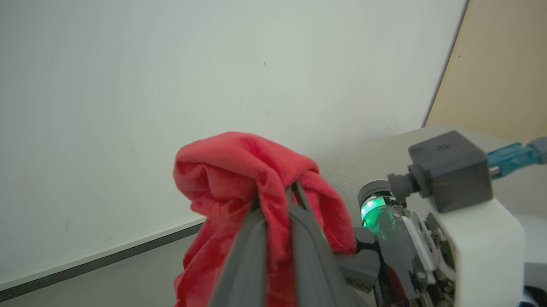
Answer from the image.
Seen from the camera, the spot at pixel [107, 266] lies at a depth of 654 mm.
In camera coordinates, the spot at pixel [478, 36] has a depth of 963 mm.
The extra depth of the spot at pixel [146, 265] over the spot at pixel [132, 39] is 192 mm.
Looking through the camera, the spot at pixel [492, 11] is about 879 mm away.
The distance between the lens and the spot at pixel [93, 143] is 507 mm.
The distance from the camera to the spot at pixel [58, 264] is 557 mm.
